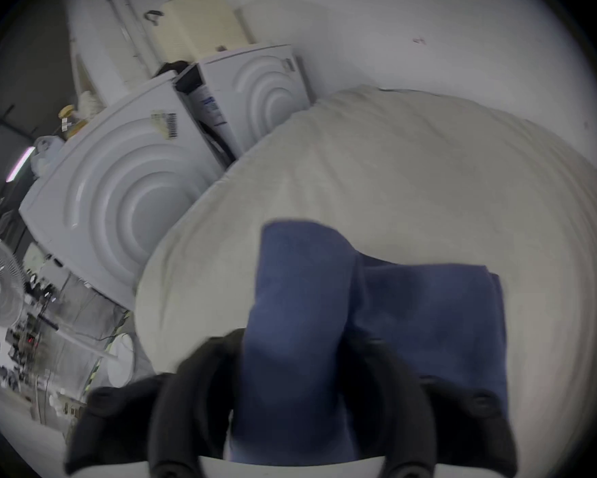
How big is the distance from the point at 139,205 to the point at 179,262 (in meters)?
0.29

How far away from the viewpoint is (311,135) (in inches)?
16.80

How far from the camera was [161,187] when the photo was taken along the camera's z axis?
17.30 inches

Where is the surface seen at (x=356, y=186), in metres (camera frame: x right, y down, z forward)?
(0.082, -0.075, 0.264)

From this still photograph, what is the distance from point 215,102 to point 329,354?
701mm

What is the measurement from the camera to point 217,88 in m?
0.47

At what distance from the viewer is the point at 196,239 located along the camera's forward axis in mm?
297

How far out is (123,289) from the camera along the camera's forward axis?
1.297ft

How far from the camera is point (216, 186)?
390 millimetres

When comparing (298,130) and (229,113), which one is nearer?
(298,130)

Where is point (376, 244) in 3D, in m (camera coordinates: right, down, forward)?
(0.084, 0.005, 0.198)

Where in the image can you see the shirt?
[422,319]

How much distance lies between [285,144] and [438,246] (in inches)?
15.58

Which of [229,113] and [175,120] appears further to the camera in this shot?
[229,113]

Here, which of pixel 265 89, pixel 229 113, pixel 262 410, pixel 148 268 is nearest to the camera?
pixel 262 410

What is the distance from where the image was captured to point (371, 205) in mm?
234

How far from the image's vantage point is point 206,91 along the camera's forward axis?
0.46 meters

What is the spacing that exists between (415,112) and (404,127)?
0.14 m
